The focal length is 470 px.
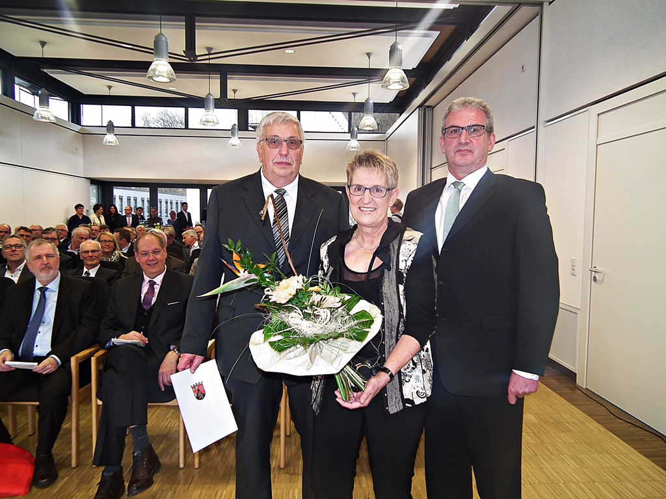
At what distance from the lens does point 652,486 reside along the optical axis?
2779mm

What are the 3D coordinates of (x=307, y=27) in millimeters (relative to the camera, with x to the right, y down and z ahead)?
(-402, -3564, 7531)

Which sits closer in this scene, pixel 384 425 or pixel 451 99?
pixel 384 425

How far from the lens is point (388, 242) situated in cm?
172

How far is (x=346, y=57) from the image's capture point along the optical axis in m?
9.12

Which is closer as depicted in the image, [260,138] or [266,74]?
[260,138]

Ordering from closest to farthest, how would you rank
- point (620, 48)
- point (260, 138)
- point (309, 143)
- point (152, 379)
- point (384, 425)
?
point (384, 425) < point (260, 138) < point (152, 379) < point (620, 48) < point (309, 143)

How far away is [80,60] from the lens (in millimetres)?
9922

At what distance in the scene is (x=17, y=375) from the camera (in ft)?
10.1

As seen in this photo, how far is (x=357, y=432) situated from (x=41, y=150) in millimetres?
12775

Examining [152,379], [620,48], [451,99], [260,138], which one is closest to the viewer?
[260,138]

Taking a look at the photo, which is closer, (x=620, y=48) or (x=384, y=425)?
(x=384, y=425)

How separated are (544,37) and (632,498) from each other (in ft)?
14.3

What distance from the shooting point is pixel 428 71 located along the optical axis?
30.7ft

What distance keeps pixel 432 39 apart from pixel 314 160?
6.89m

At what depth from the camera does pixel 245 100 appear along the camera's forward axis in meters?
10.8

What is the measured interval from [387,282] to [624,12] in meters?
3.48

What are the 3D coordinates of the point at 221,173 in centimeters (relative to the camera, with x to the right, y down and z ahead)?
(-338, -232, 1424)

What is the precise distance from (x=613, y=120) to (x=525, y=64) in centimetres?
185

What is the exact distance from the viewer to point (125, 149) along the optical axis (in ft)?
45.9

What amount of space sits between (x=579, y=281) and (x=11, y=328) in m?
4.77

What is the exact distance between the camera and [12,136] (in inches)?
406

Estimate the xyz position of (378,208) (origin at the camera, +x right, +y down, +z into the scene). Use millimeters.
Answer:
(168, -153, 1740)
